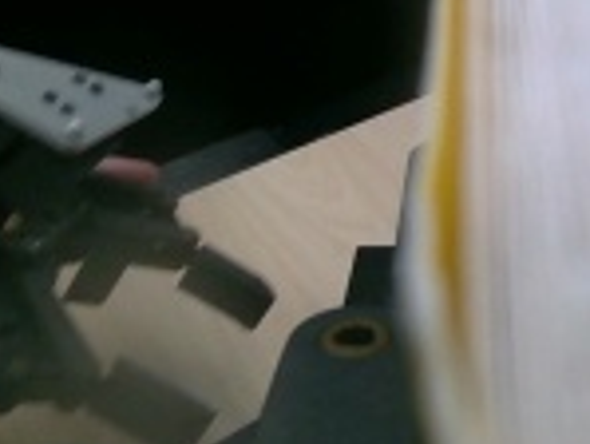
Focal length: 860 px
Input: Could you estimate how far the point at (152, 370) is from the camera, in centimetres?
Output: It's 46.6 centimetres away.
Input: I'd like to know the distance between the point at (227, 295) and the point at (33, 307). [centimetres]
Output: ~9.4 centimetres
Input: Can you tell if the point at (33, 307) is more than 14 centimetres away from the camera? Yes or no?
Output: Yes.
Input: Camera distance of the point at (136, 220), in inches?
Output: Estimated at 14.8 inches.
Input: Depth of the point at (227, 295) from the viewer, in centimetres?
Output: Somewhere near 39.4 centimetres.
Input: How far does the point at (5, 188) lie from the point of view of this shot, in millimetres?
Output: 331 millimetres, roughly.
